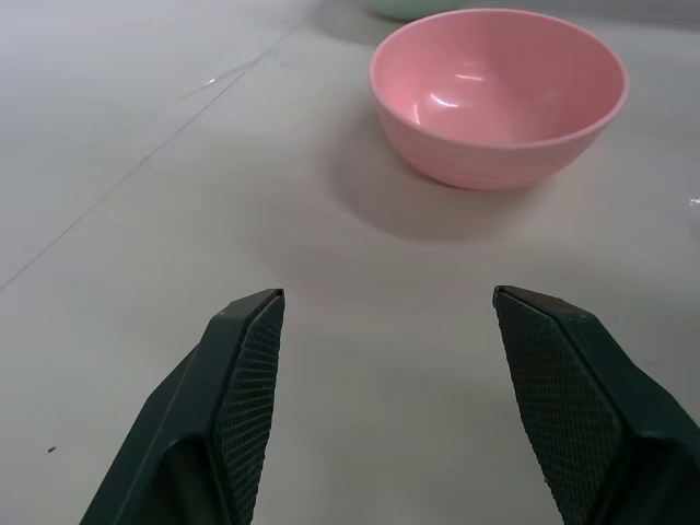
From this vantage point, how far off is the surface at (625, 410) in mm? Return JSON.
Answer: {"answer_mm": 59}
Depth of the surface at (603, 375) from the viewer in mm? Return JSON.
Answer: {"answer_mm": 64}
Looking at this photo, what's the depth of the surface at (53, 277) in mm? Return JSON.
Answer: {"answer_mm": 243}
So how far away from us is the surface at (360, 240) in this picture in mm? Return JSON.
Answer: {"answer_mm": 235}
So how far away from us is the surface at (65, 271) in this picture in mm? Return JSON.
Answer: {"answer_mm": 244}
So how far away from us is the surface at (595, 132) in this picture in mm? Return JSON.
Answer: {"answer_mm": 196}
Under 100 mm from the camera, the surface at (62, 452)? Return JSON.
Answer: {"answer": false}
Find the real distance, not the image one, between the surface at (65, 271) and the surface at (53, 277). Report lengths in mm. Return JSON.
Answer: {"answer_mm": 7}
